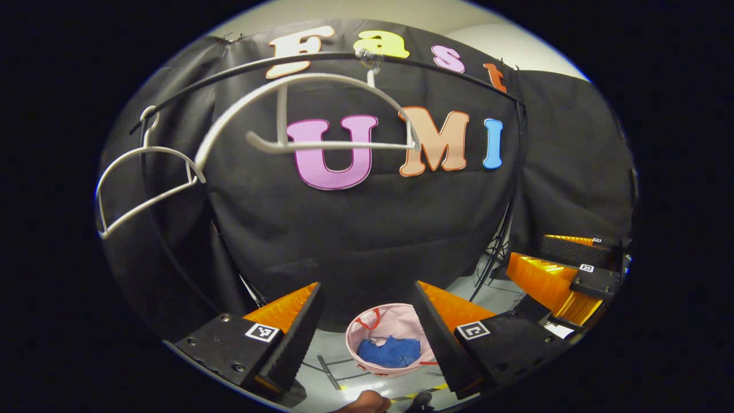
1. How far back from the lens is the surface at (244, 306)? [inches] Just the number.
22.3
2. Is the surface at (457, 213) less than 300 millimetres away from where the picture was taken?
no
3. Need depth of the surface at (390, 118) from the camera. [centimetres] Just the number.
55.1
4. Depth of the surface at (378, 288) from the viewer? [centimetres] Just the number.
80.5
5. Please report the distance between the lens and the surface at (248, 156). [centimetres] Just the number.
50.2
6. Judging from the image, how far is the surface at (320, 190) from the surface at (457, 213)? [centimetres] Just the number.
57.5
